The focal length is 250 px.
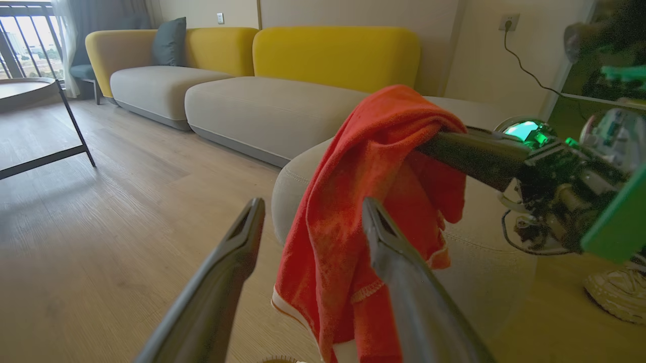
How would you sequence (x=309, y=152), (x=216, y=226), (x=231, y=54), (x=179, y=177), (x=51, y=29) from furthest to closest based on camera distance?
1. (x=51, y=29)
2. (x=231, y=54)
3. (x=179, y=177)
4. (x=216, y=226)
5. (x=309, y=152)

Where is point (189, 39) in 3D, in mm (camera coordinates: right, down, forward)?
(-1122, -1145, 2082)

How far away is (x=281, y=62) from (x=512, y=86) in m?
1.398

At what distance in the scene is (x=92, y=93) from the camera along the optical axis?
2466 millimetres

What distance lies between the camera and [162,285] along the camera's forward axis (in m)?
0.701

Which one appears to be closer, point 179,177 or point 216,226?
point 216,226

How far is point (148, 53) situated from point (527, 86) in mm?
2928

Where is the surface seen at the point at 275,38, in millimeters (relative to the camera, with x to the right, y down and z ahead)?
(-299, -890, 1620)

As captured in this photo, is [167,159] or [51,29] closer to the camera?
[167,159]

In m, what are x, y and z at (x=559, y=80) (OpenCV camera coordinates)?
(1.238, -0.482, 1.229)

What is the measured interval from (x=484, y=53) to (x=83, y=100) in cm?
351.5

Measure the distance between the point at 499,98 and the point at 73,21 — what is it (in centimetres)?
372.4

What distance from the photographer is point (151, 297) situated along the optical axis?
66.8 cm

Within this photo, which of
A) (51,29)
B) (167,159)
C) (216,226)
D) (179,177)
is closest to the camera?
(216,226)

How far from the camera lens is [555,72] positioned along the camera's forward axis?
4.082 ft

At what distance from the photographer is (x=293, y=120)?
3.446 ft

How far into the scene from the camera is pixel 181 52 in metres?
2.114

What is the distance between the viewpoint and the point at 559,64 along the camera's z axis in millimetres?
1221

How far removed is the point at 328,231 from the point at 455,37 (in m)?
1.623

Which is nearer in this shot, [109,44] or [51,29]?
[109,44]

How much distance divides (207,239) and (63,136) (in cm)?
159.9

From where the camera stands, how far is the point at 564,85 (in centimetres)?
121.6

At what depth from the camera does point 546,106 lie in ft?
4.252
